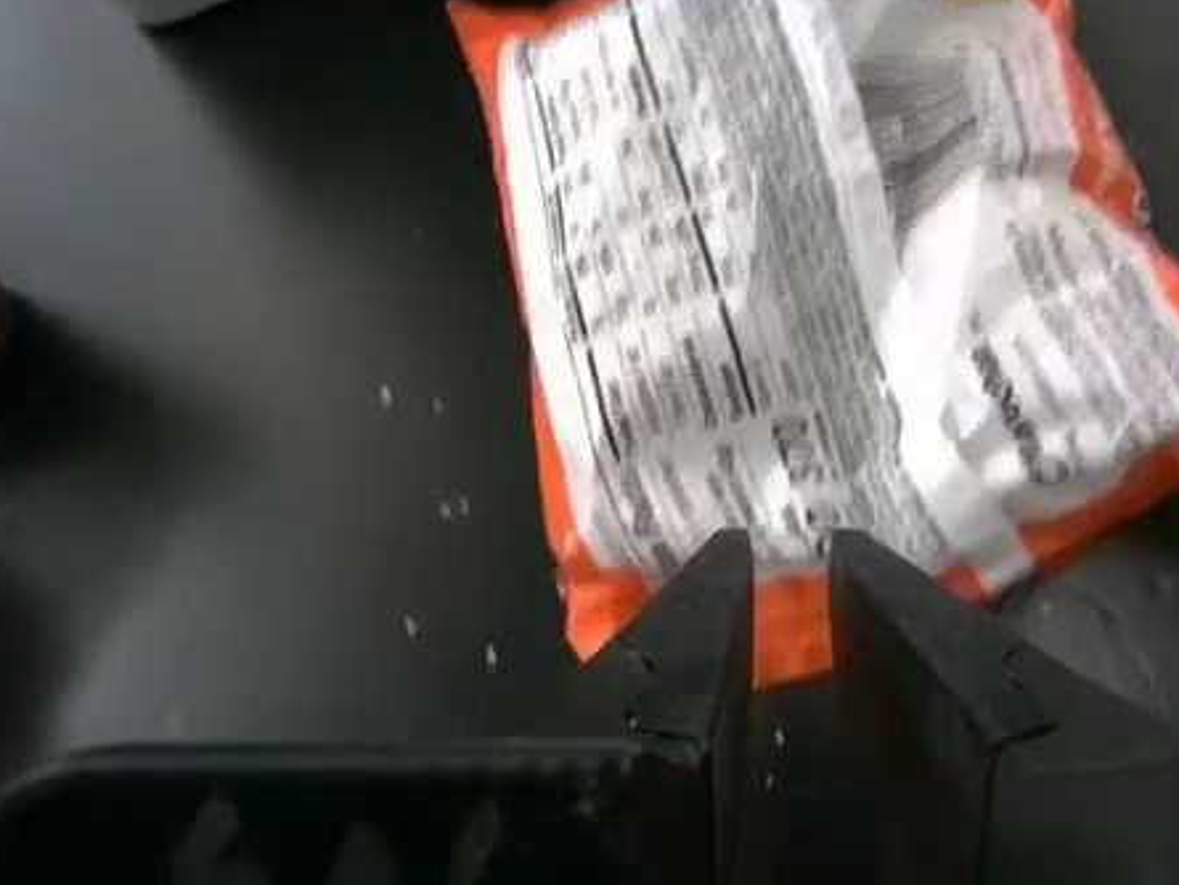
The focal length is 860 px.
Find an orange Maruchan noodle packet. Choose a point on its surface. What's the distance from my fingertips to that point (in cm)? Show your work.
Where the fingertips would meet: at (791, 566), depth ≈ 11.0 cm
Orange Maruchan noodle packet: at (878, 337), depth ≈ 12.3 cm
Ahead = object depth - fingertip depth = 12.3 - 11.0 = 1.3 cm
Right of the fingertips ≈ 1.4 cm
Down from the fingertips ≈ -3.0 cm
Straight-line distance = √(ahead² + right² + down²) = √(1.3² + 1.4² + (-3.0)²) = 3.6 cm
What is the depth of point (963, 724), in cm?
6.3
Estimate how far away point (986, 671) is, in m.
0.068
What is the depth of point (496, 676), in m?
0.147
